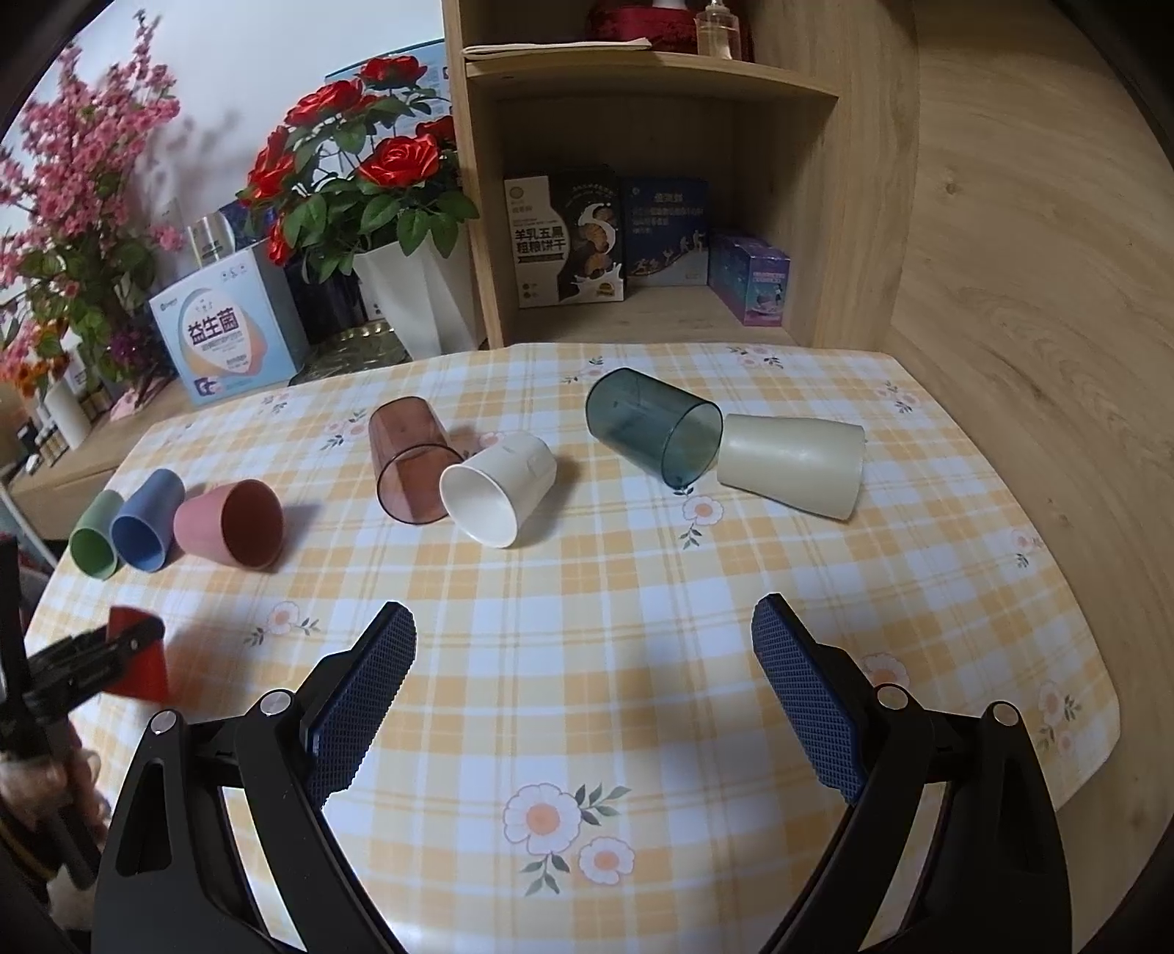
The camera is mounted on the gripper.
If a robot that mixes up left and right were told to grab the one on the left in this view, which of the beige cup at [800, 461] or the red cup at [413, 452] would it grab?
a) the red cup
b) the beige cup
b) the beige cup
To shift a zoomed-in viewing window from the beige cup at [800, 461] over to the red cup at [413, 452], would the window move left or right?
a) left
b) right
a) left
